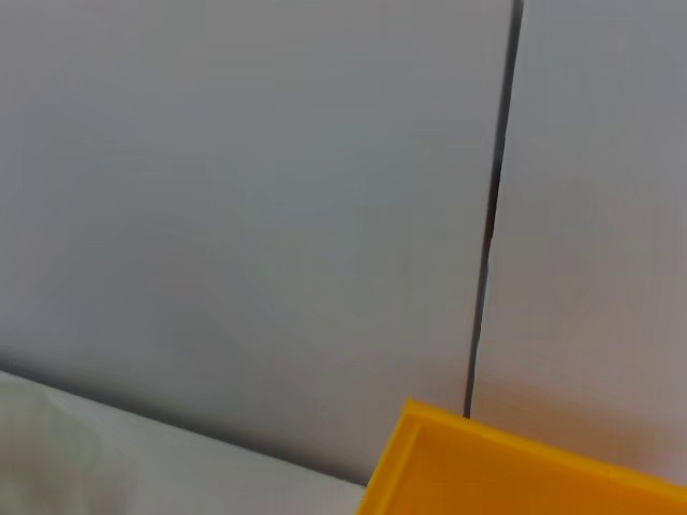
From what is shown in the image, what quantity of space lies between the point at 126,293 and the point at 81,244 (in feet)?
0.136

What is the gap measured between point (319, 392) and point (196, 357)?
8.9 centimetres

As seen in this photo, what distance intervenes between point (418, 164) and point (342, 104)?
4.2 centimetres

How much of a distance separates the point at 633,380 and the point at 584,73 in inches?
6.12

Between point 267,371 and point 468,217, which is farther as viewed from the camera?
point 267,371

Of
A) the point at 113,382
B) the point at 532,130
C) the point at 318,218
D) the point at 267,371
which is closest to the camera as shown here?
the point at 532,130

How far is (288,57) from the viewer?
0.284m

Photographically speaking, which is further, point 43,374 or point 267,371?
point 43,374

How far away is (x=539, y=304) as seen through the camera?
1.027 ft

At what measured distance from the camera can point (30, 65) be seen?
0.341m

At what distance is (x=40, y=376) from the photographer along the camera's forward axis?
52.6 cm

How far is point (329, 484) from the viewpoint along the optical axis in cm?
42.1

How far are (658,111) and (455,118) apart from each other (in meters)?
0.076

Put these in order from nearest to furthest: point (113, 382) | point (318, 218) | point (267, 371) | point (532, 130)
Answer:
point (532, 130) → point (318, 218) → point (267, 371) → point (113, 382)

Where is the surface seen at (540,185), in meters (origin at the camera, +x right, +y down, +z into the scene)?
(0.081, -0.032, 0.278)

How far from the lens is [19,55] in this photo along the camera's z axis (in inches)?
13.36

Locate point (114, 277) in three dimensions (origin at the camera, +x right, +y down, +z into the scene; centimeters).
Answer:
(-15.1, 1.2, 41.9)

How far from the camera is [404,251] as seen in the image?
0.318 metres

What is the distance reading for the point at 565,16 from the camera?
0.783ft

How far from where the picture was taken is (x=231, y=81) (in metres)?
0.301

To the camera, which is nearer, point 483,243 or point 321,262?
point 483,243

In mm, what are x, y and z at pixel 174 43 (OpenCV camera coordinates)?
(-81, -99, 301)

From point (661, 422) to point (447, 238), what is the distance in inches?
5.67
